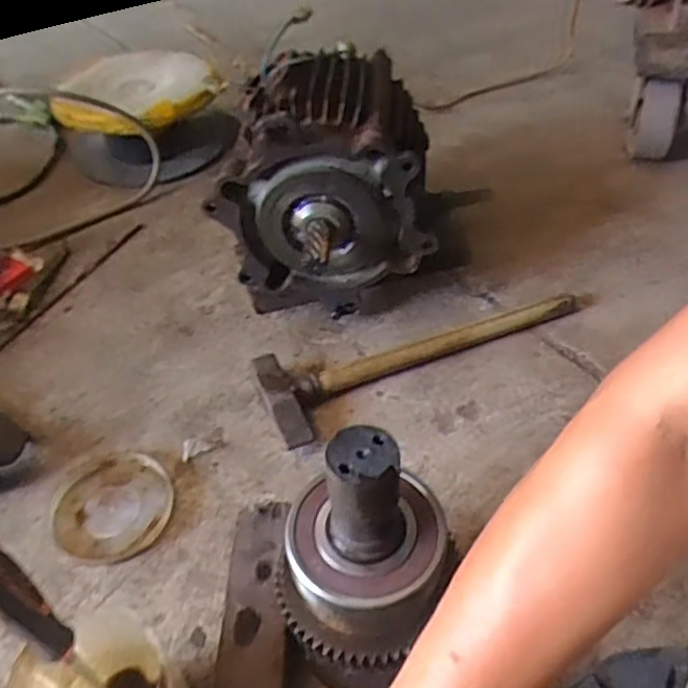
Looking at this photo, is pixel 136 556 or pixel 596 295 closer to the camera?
pixel 136 556

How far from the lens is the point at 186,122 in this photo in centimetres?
103.8

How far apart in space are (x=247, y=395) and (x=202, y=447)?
0.084 meters

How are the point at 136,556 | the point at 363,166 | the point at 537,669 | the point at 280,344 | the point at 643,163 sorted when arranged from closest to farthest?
1. the point at 537,669
2. the point at 136,556
3. the point at 363,166
4. the point at 280,344
5. the point at 643,163

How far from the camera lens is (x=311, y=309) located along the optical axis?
83.1cm

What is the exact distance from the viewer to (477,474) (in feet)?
2.181

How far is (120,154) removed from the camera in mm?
1121

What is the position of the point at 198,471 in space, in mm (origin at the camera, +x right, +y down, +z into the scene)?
(-149, 130, 688)

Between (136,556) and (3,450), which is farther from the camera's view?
(3,450)

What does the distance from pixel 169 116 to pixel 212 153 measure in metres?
0.092

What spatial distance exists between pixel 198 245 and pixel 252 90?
0.275 m

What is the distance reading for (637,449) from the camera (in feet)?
1.038

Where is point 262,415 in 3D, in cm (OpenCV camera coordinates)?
(-8.9, 7.8, 73.3)

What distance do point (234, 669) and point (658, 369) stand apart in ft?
1.248

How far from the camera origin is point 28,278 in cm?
91.3

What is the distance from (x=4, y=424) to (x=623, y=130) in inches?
37.31

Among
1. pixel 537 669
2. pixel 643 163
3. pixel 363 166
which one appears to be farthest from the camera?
pixel 643 163

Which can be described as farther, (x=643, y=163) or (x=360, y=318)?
(x=643, y=163)

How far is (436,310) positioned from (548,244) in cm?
22.6

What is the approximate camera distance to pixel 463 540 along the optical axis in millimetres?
623

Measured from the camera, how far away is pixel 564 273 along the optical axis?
85.7 cm

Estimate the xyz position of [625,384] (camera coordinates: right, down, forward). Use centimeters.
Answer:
(13.8, 2.0, 32.9)

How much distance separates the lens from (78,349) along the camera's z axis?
83.2 centimetres
